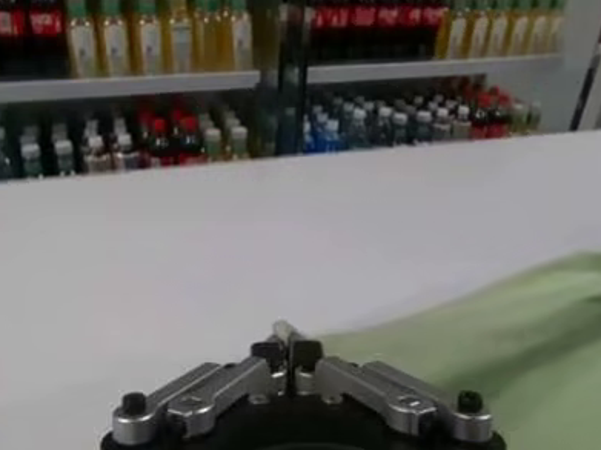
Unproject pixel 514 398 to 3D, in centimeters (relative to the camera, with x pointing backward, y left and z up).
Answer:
(-29.3, -11.8, -9.7)

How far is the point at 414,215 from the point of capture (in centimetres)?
47.7

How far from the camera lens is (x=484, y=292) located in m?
0.384

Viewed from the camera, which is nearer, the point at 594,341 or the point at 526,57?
the point at 594,341

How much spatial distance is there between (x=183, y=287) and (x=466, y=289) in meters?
0.207

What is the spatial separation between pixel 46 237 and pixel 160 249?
0.310ft

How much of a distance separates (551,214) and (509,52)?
119.7cm

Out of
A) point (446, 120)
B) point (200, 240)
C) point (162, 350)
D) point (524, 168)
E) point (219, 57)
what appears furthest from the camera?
point (446, 120)

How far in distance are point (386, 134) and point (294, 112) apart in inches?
13.50

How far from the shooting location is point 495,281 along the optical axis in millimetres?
398

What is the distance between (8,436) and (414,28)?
4.517 ft

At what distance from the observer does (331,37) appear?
1.298 metres

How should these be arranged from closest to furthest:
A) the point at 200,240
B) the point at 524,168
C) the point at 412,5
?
1. the point at 200,240
2. the point at 524,168
3. the point at 412,5

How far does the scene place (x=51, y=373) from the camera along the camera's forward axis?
0.276 metres

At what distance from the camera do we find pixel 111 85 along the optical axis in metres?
1.079

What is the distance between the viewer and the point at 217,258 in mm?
389

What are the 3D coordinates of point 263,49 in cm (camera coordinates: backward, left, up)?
(-119.2, 8.9, 41.2)

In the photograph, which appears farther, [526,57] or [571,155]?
[526,57]

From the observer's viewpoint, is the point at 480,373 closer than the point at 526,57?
Yes

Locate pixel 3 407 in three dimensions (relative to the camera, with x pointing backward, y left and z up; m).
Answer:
(-0.252, 0.156, -0.096)

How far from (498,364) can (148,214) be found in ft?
0.969

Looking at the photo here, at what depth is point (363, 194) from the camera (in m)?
0.509

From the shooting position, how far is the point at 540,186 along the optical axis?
55.8 cm
